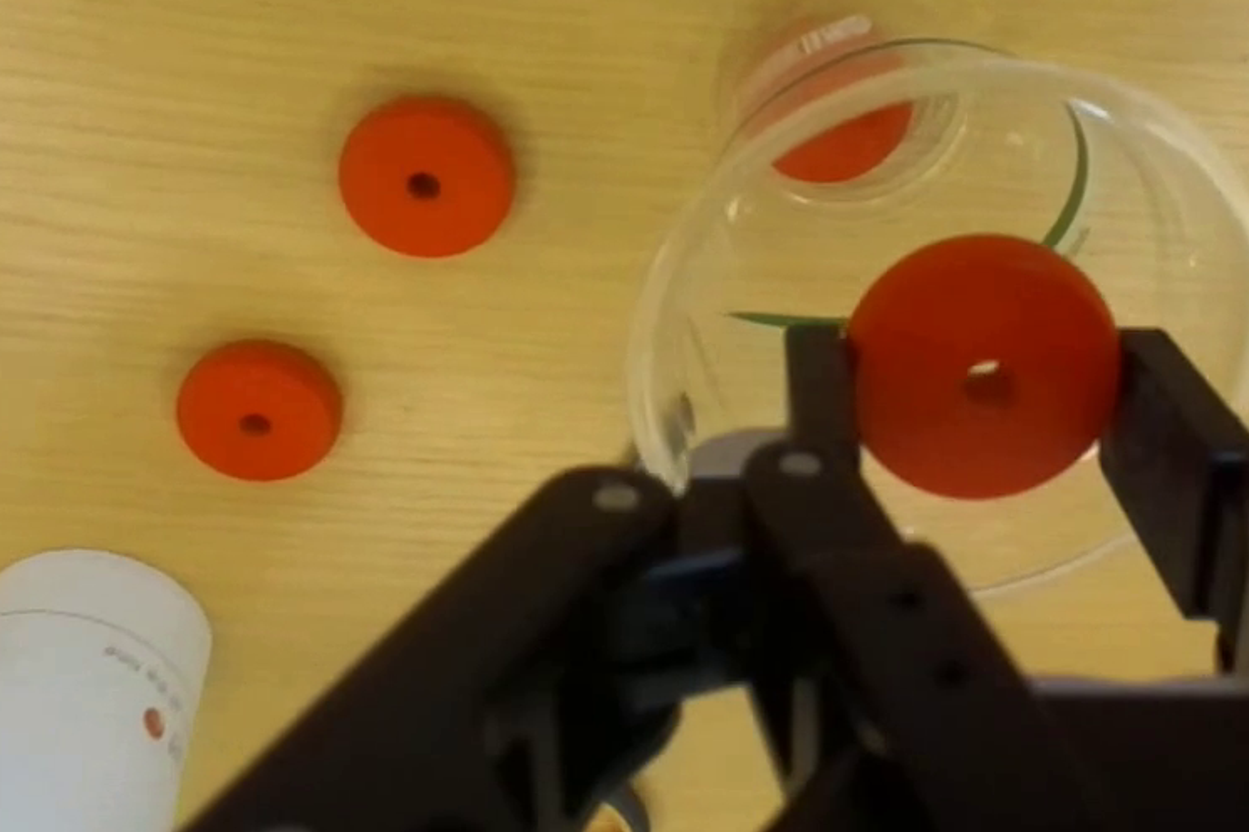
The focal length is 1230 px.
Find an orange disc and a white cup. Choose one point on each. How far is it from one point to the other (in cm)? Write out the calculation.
Orange disc: at (971, 341), depth: about 16.2 cm
White cup: at (41, 703), depth: about 27.6 cm
Difference in the image plane: about 21.0 cm
Depth difference = 27.6 - 16.2 = 11.4 cm
Distance = sqrt(difference in the image plane^2 + depth difference^2) = sqrt(21.0^2 + 11.4^2) = 23.9 cm
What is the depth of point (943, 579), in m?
0.099
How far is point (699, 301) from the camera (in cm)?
29.7
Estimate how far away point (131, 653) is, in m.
0.302
